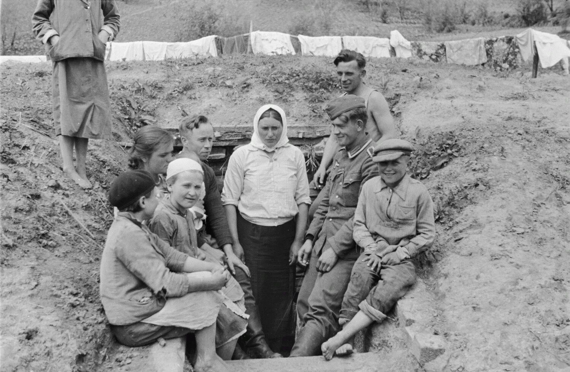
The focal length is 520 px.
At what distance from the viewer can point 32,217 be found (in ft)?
12.9

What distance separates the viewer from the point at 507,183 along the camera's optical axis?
4.73 metres

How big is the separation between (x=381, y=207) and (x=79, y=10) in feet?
9.55

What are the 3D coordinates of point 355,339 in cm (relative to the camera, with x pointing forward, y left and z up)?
(429, -59, -127)

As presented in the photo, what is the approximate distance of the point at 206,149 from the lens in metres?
4.25

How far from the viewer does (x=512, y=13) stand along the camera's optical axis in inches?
885

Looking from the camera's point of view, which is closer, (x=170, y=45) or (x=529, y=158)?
(x=529, y=158)

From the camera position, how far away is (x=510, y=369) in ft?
10.7

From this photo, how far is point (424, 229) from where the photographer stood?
12.9 ft

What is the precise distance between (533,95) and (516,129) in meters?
1.80

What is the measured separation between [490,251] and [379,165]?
1137mm

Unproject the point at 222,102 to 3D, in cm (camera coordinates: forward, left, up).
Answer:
(688, 83, 111)

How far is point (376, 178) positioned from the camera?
4.09 meters

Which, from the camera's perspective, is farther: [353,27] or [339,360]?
[353,27]

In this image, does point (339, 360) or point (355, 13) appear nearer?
point (339, 360)

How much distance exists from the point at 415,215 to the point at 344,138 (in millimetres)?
879

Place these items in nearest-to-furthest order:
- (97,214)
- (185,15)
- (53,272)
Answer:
(53,272) < (97,214) < (185,15)

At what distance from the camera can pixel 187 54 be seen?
1416cm

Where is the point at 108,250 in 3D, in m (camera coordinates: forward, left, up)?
(3.09, 1.06, -0.39)

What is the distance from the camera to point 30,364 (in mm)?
2812

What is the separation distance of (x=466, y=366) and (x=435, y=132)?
3.17 m

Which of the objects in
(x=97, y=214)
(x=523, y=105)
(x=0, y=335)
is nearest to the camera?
(x=0, y=335)

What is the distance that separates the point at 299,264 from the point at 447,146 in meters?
2.11
